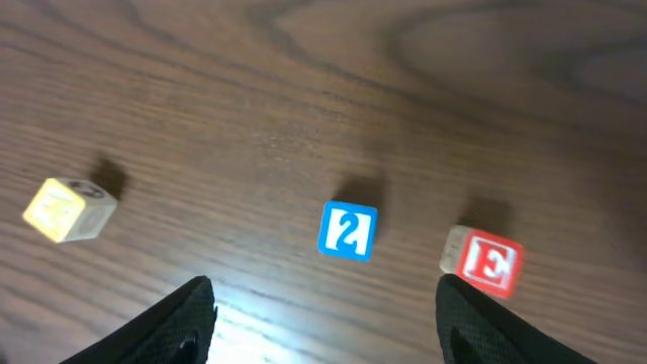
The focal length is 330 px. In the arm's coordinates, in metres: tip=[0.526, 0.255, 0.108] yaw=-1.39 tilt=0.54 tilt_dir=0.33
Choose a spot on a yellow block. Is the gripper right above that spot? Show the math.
Yellow block: pixel (57, 205)
Going straight down, the gripper lands at: (334, 260)
Offset right in the picture ≈ -0.167 m
Offset up in the picture ≈ 0.028 m
Picture right, in the arm's axes = (cos(yaw), sin(yaw)) = (cos(-1.39), sin(-1.39)) = (0.180, -0.984)
Picture up, in the arm's axes = (-sin(yaw), cos(yaw)) = (0.984, 0.180)
Move = offset right × picture right + offset up × picture up = -0.167 × (0.180, -0.984) + 0.028 × (0.984, 0.180) = (-0.003, 0.169) m
Goal = tip + move = (0.526, 0.255) + (-0.003, 0.169) = (0.523, 0.424) m
Distance to move = √((-0.003)² + 0.169²) = 0.169 m
Lined up (within 0.02 m)? 0.169 ≥ 0.02, so no
